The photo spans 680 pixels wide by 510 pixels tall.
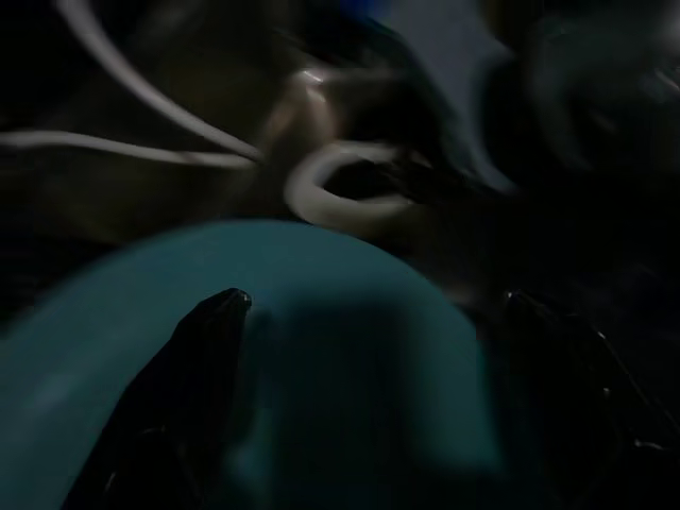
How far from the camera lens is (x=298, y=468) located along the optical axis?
12.3 cm

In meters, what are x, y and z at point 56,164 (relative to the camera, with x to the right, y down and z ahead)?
(-0.229, -0.069, 0.339)

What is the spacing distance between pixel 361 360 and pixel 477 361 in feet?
0.122

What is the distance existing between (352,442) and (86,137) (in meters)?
0.344

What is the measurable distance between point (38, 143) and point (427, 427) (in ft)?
1.189

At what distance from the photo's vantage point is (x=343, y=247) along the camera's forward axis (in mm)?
165

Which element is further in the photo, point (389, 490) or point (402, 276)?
point (402, 276)

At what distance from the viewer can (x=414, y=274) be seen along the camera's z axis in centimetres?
15.3

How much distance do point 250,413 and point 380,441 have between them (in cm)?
4.2

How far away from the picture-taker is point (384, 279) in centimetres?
15.5

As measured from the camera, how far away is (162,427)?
0.219 feet

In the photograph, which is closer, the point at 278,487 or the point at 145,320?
the point at 278,487

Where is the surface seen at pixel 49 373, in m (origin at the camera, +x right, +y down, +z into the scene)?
(-0.105, 0.044, 0.151)

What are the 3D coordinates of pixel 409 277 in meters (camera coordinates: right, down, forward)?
(0.023, 0.010, 0.153)

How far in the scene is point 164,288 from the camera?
6.61 inches

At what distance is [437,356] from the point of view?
13.5 centimetres

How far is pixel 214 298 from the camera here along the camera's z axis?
0.102 m

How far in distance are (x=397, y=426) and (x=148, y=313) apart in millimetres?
102

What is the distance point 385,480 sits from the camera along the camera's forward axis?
0.388 ft

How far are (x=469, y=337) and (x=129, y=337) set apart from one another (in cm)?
12.2

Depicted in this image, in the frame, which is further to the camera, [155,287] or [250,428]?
[155,287]
